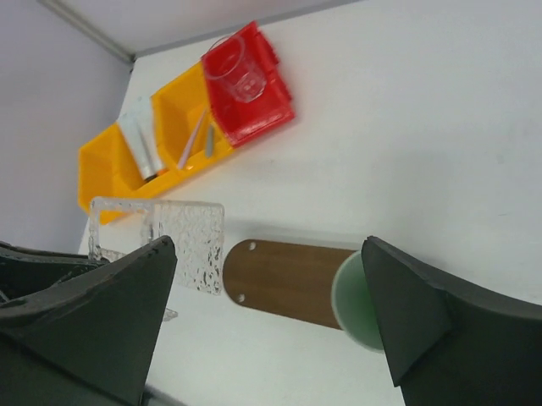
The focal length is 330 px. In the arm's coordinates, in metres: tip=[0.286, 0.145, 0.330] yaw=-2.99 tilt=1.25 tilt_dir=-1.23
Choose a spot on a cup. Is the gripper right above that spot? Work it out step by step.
Cup: at (351, 298)
Spot straight below the gripper: (395, 288)
Offset right in the image ≈ -0.021 m
Offset up in the image ≈ -0.016 m
Image right, in the arm's axes = (cos(yaw), sin(yaw)) = (cos(-2.99), sin(-2.99)) = (-0.989, -0.151)
Image up, in the arm's axes = (-sin(yaw), cos(yaw)) = (0.151, -0.989)
Move = offset right × image right + offset up × image up = -0.021 × (-0.989, -0.151) + (-0.016) × (0.151, -0.989) = (0.018, 0.019) m
New position = tip + move = (0.286, 0.145) + (0.018, 0.019) = (0.304, 0.164) m
Length of the move = √(0.018² + 0.019²) = 0.026 m
Lined up (within 0.02 m)? 0.026 ≥ 0.02, so no
